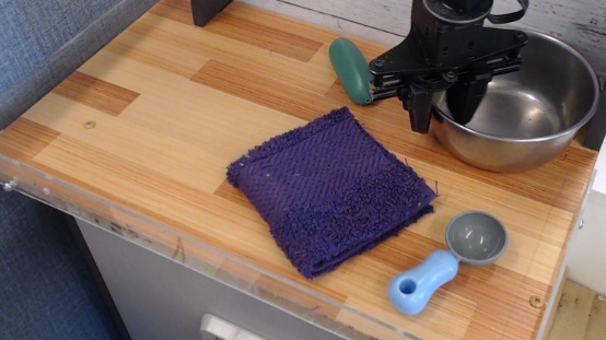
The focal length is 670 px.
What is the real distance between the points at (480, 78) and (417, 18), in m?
0.06
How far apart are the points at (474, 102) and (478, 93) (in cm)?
0.9
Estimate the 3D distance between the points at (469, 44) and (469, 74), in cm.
3.4
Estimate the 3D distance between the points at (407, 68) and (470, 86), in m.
0.05
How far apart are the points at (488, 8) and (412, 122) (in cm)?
10.2
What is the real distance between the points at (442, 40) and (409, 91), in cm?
4.5
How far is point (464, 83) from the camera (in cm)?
43.5
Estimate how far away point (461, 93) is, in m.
0.45
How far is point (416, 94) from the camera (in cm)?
41.6
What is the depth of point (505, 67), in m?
0.43
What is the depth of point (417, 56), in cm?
41.0
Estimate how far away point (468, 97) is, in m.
0.43
